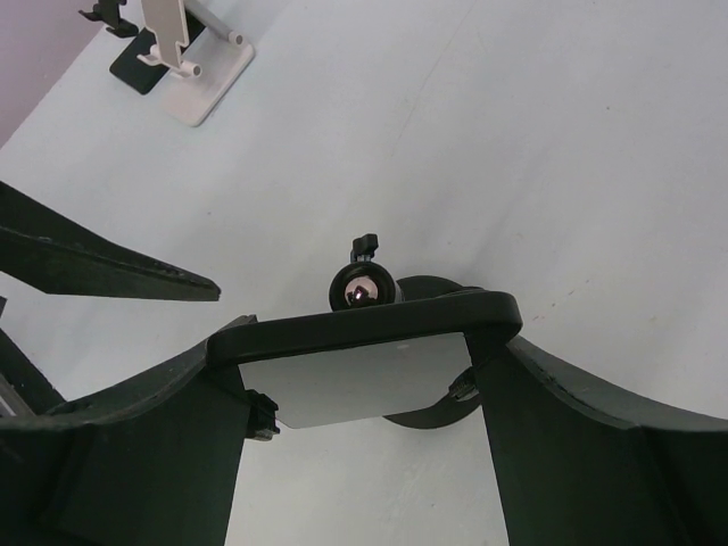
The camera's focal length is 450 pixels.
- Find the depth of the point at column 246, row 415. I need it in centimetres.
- Roughly 13 centimetres.
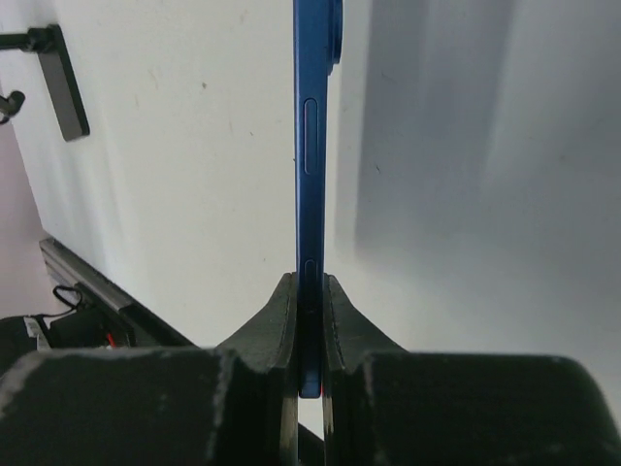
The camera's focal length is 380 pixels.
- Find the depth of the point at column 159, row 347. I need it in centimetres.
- Roughly 45 centimetres.
